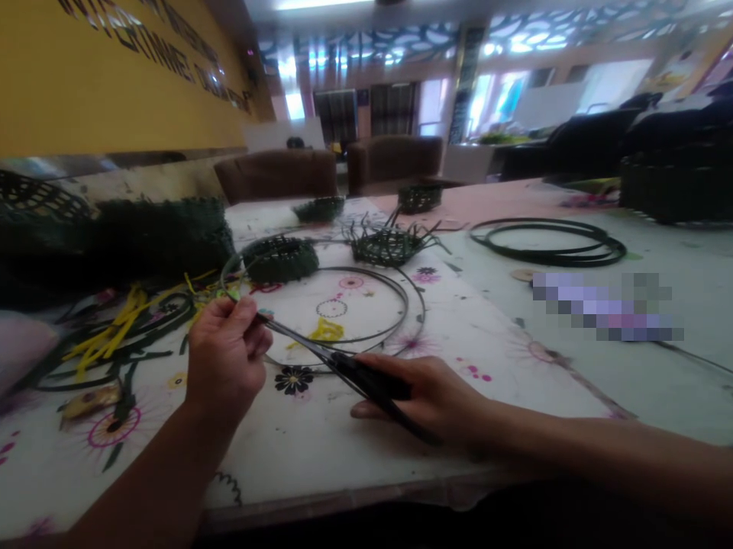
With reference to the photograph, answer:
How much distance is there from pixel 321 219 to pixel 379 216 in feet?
0.698

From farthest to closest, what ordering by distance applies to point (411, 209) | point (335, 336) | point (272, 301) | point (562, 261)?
point (411, 209) > point (562, 261) > point (272, 301) > point (335, 336)

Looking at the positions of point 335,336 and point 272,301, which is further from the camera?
point 272,301

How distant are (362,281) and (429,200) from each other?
0.572 metres

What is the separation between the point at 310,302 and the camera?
442 millimetres

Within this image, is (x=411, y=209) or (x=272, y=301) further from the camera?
(x=411, y=209)

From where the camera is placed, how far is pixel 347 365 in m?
0.210

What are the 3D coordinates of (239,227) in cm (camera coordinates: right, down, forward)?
(-49.1, -23.9, 86.5)

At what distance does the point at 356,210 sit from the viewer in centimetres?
97.5

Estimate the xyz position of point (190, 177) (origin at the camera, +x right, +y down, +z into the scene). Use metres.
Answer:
(-1.015, -0.739, 1.265)

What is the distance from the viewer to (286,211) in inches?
39.02

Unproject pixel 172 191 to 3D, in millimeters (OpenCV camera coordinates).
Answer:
(-979, -558, 1092)

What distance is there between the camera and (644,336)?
389mm

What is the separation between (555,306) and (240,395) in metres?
0.525

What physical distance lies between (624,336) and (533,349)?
16.9 cm

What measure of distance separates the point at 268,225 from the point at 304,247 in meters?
0.453

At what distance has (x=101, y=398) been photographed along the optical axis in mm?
257

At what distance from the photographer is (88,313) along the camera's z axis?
1.349 feet

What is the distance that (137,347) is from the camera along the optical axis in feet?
1.130

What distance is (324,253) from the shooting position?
636 millimetres

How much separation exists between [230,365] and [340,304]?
0.268 meters

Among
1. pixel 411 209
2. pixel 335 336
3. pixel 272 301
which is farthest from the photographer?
pixel 411 209

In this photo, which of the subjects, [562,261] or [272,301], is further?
[562,261]
